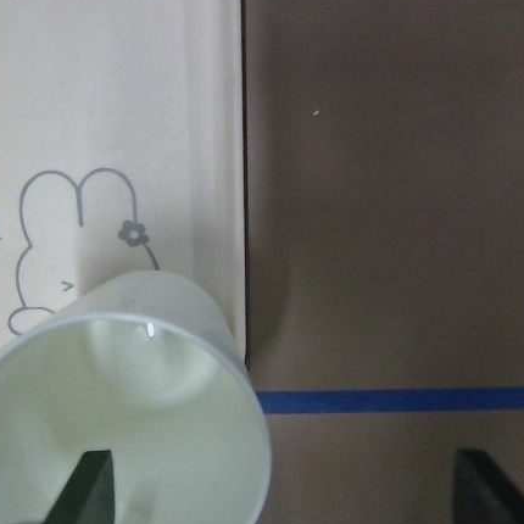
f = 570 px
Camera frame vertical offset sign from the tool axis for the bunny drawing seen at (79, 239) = up
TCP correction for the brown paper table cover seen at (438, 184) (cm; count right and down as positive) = +6, -8
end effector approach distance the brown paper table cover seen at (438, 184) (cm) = 6
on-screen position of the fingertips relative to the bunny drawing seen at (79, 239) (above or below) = below
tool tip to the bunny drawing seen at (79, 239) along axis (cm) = 5
